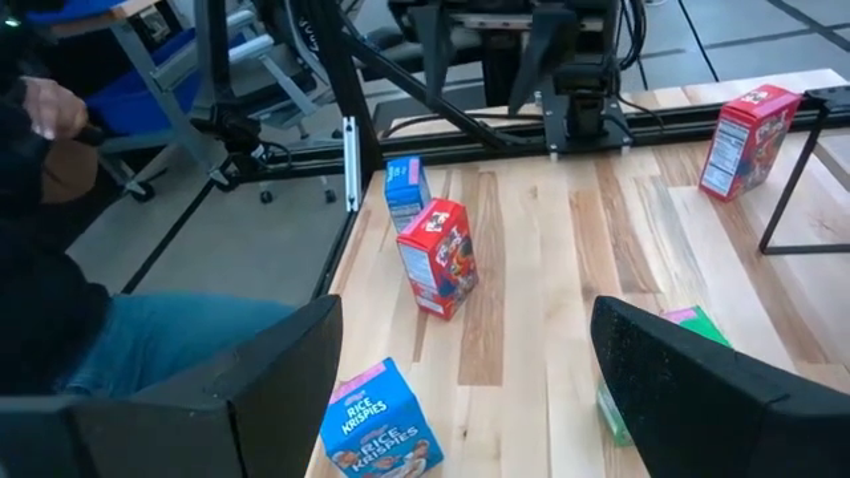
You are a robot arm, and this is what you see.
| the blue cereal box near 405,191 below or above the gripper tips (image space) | above |
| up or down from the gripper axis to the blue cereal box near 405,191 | down |
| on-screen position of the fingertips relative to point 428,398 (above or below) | above |
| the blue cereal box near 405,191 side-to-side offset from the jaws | 41 millimeters to the left |
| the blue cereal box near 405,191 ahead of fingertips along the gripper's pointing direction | 398 millimeters |
